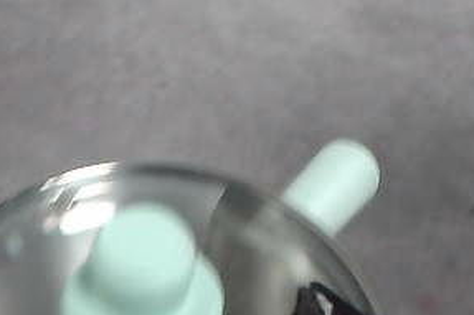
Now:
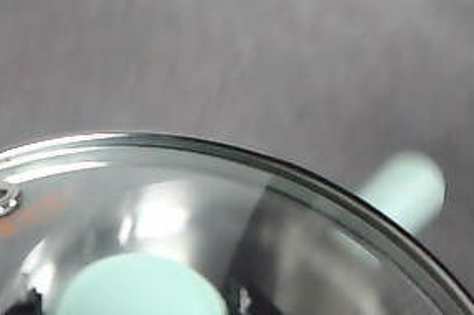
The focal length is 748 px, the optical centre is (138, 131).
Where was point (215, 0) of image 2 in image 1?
[138, 29]
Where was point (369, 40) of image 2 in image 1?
[292, 56]
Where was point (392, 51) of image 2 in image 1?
[315, 65]
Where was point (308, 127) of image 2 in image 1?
[239, 143]
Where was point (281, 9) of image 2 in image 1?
[204, 33]
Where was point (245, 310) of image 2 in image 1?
on the gripper
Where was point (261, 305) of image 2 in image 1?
on the gripper
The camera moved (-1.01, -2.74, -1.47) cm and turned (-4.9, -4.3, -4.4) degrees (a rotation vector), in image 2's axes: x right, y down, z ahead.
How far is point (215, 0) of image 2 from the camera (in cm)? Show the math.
Same point in image 1: (138, 29)
Lens distortion: small
With the camera's turn undone = (138, 29) rotated by (4.9, 4.3, 4.4) degrees = (205, -35)
Parallax in y = -35 - 0 = -35 px
Pixels from centre = -35 - 131 = -166 px
Depth = (focal length * move down - pixels from centre * move ahead) / parallax = (748 * (-2.74) - (-166) * (-1.47)) / (-35) = (-2049.52 - 244.02) / (-35) = -2293.54 / (-35) = 65.5 cm
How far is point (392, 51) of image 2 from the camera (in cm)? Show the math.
Same point in image 1: (315, 65)
Lens distortion: small
With the camera's turn undone = (315, 65) rotated by (4.9, 4.3, 4.4) degrees = (385, 14)
Parallax in y = 14 - 51 = -37 px
Pixels from centre = 14 - 131 = -117 px
Depth = (focal length * move down - pixels from centre * move ahead) / parallax = (748 * (-2.74) - (-117) * (-1.47)) / (-37) = (-2049.52 - 171.99) / (-37) = -2221.51 / (-37) = 60.0 cm
